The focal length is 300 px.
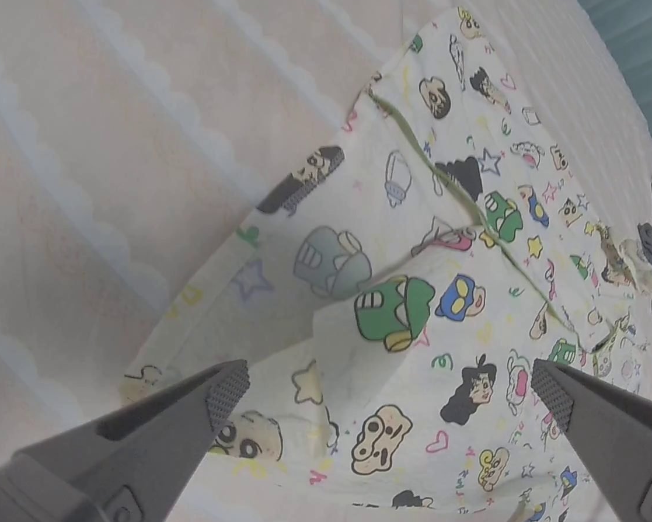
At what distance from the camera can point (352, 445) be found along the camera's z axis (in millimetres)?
179

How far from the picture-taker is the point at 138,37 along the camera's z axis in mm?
147

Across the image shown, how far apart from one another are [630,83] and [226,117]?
66.83 inches

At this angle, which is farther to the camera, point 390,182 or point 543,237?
point 543,237

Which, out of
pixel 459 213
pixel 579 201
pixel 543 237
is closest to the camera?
pixel 459 213

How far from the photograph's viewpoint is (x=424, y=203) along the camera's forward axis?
8.22 inches

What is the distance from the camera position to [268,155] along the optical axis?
175 millimetres

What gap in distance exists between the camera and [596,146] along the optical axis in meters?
0.383

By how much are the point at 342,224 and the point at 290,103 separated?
0.086 m

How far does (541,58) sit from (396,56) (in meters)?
0.344

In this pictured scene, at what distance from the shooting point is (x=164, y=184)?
15.5 centimetres

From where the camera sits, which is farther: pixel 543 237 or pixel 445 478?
pixel 543 237

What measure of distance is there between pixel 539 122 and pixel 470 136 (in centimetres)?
15.7

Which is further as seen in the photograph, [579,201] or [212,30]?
[579,201]

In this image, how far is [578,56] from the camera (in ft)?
1.376

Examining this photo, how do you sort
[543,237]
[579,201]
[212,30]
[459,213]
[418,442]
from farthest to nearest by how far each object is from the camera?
[579,201], [543,237], [459,213], [418,442], [212,30]

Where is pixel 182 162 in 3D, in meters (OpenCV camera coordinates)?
(-0.081, -0.052, 0.158)

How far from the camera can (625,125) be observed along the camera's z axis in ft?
1.648

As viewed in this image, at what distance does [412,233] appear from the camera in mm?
204

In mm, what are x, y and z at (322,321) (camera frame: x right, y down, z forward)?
(-2, 34, 173)

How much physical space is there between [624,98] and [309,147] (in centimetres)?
105.9

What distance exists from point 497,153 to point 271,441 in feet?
0.986

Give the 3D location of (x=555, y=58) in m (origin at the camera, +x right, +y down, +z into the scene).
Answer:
(0.400, -0.356, 0.359)
